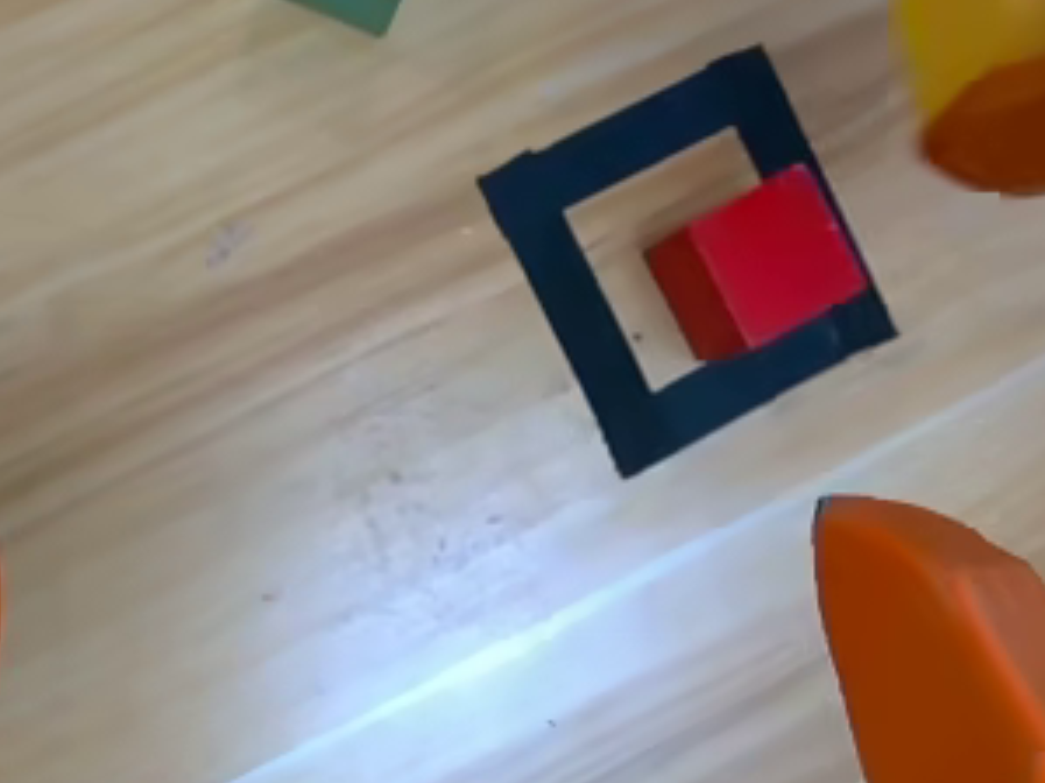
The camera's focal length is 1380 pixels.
**Question:** Would you mind estimating how wide the red cube is? [mm]
**Answer:** I'd put it at 52 mm.

**Question:** Compute the depth of the square @ [735, 96] in camera coordinates. [mm]
**Answer:** I'd say 430 mm.

